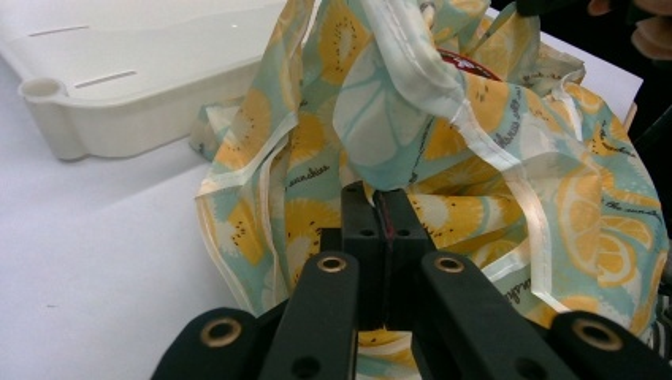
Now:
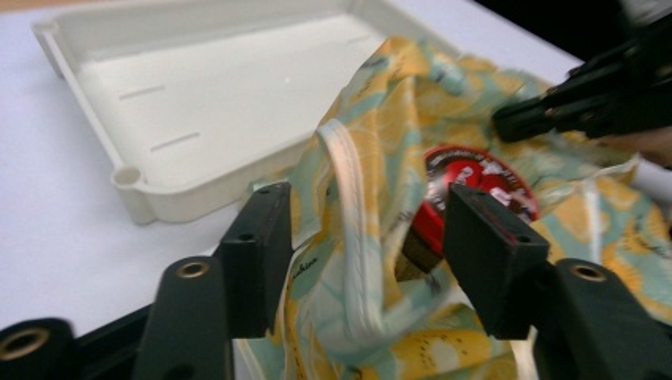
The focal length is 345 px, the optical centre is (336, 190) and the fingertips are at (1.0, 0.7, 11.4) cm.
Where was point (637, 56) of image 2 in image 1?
out of view
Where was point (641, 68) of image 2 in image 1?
out of view
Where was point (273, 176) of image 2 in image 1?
[228, 102]
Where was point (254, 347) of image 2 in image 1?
[228, 260]
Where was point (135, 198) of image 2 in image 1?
[54, 119]
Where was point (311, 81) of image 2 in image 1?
[260, 26]
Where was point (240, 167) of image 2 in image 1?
[190, 82]
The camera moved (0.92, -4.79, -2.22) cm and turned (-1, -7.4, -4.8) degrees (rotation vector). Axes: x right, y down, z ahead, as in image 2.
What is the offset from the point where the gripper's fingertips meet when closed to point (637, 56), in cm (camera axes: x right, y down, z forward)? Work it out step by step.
Same point in image 1: out of view, so can't triangulate
Depth: about 22.1 cm
Right of the camera: about 19.5 cm
Down from the camera: about -8.7 cm
From the fingertips = (right, down, depth) - fingertips = (19.5, -8.7, 22.1) - (1.0, 0.7, 11.4) = (18.5, -9.4, 10.7) cm
Is that point where the fingertips would close? no
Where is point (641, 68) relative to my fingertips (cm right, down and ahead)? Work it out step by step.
Same point in image 1: out of view, so can't triangulate
Depth: about 22.1 cm
Right of the camera: about 19.7 cm
Down from the camera: about -7.9 cm
From the fingertips = (right, down, depth) - fingertips = (19.7, -7.9, 22.1) - (1.0, 0.7, 11.4) = (18.7, -8.6, 10.7) cm
Is that point where the fingertips would close? no
